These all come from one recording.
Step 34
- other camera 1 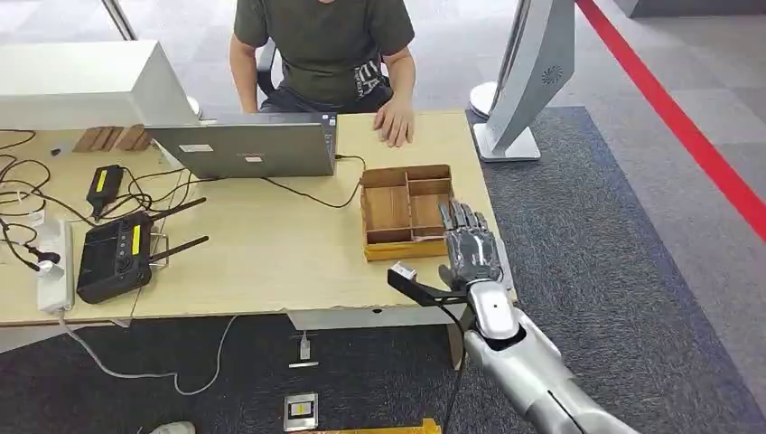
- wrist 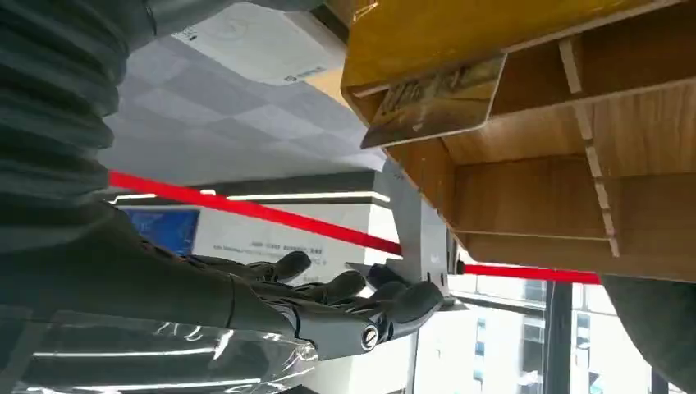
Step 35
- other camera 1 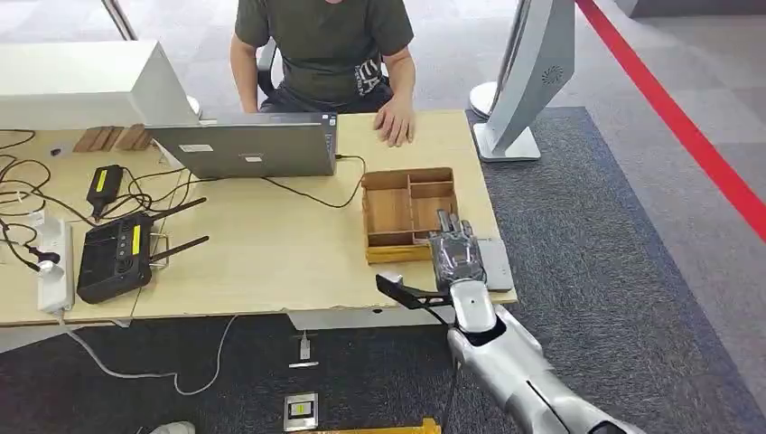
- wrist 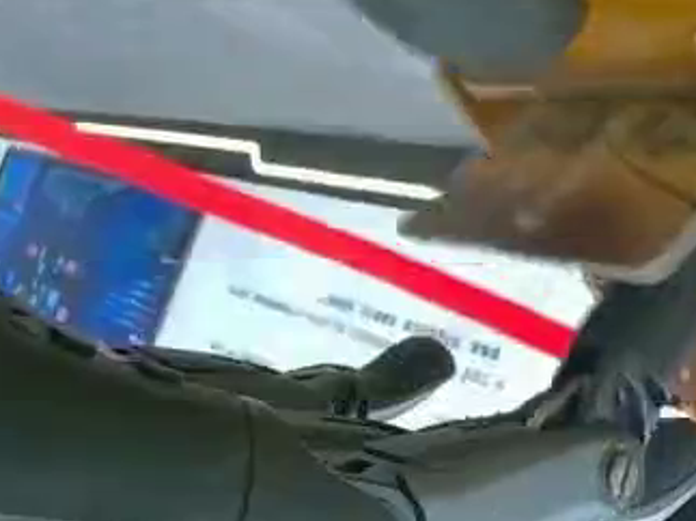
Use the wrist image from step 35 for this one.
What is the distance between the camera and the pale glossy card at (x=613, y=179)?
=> ~0.133m
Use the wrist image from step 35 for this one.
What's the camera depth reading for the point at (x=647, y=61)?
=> ~0.143m
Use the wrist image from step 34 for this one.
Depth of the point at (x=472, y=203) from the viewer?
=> ~0.254m
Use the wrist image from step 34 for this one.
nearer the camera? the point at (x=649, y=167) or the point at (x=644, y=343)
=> the point at (x=649, y=167)
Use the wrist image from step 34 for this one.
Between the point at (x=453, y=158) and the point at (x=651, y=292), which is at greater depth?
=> the point at (x=651, y=292)
